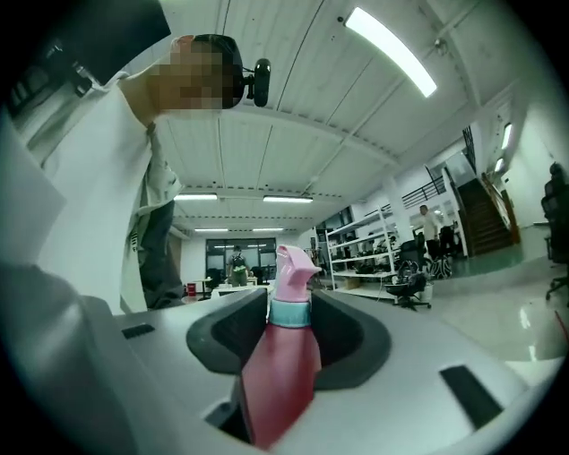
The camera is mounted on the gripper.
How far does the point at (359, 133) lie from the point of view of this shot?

I'd say 1.75 m.

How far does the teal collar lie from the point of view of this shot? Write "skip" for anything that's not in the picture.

Its depth is about 0.09 m.

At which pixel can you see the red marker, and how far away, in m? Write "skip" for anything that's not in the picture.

skip

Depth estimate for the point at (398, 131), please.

Estimated at 1.60 m.

